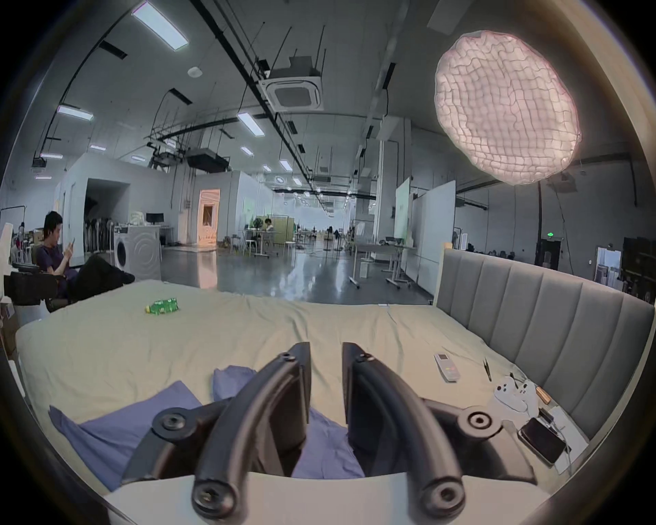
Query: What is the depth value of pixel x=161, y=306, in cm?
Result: That's 64.2 cm.
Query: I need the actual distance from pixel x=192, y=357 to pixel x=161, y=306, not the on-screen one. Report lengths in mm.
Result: I'd say 409 mm.
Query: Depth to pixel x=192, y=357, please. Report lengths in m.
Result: I'd say 0.440 m.
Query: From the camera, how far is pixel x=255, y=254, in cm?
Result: Its depth is about 543.0 cm.
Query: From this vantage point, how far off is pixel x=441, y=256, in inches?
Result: Pixel x=441, y=256 sits about 40.3 in away.
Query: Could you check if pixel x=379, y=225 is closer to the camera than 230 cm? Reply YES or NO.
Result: NO
